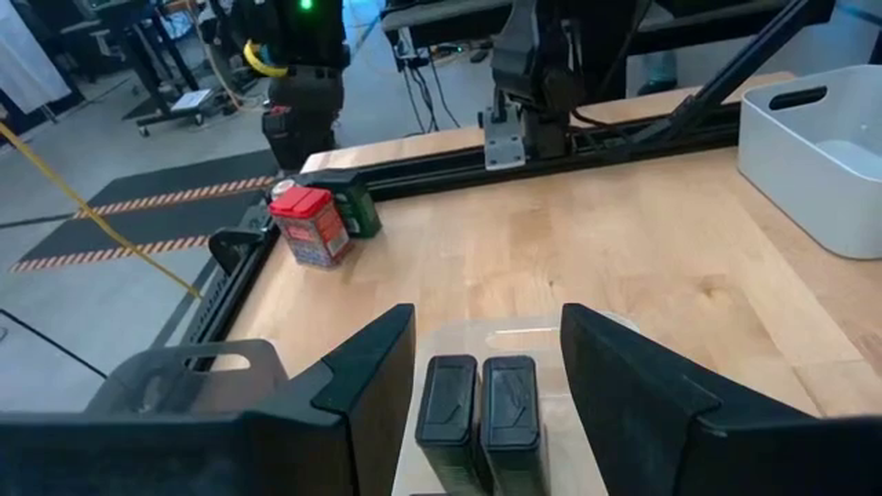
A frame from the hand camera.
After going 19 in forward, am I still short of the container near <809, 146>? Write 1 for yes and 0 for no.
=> 0
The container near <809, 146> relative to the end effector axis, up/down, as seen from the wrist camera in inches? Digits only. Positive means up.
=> 0.5
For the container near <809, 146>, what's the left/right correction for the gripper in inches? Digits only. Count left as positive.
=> -11.5
